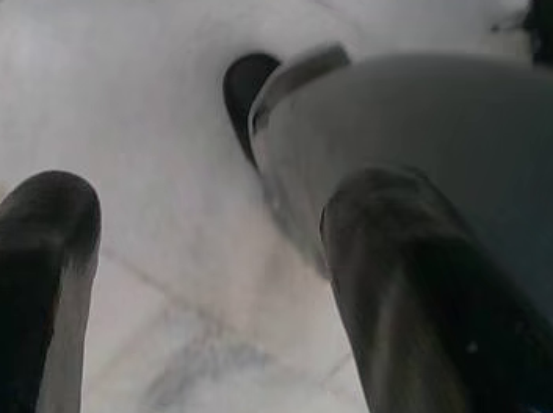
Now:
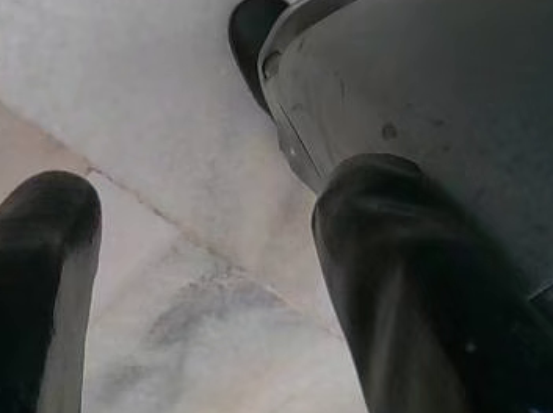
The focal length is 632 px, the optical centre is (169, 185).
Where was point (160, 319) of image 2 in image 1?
[155, 383]
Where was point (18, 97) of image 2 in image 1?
[3, 174]
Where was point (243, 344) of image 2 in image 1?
[239, 404]
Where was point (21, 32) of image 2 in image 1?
[3, 111]
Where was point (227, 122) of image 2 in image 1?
[209, 188]
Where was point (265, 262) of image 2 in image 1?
[255, 321]
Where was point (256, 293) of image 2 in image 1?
[248, 352]
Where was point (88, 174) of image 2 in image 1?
hidden
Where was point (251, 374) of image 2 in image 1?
out of view
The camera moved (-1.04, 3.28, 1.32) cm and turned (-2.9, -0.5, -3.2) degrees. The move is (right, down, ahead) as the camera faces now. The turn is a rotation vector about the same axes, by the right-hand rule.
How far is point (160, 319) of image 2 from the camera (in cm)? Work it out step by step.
In image 1: (155, 383)
Lens distortion: small
Without the rotation = (155, 383) rotated by (2.9, 0.5, 3.2) degrees = (151, 347)
Shift in y = 347 - 319 = 28 px
Pixels from centre = 347 - 185 = 162 px
Depth = (focal length * move down - pixels from centre * move ahead) / shift = (632 * 3.28 - 162 * 1.32) / 28 = (2072.96 - 213.84) / 28 = 1859.12 / 28 = 66.4 cm
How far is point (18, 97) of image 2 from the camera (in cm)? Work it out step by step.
In image 1: (3, 174)
Lens distortion: small
Without the rotation = (3, 174) rotated by (2.9, 0.5, 3.2) degrees = (10, 133)
Shift in y = 133 - 97 = 36 px
Pixels from centre = 133 - 185 = -52 px
Depth = (focal length * move down - pixels from centre * move ahead) / shift = (632 * 3.28 - (-52) * 1.32) / 36 = (2072.96 - (-68.64)) / 36 = 2141.6 / 36 = 59.5 cm
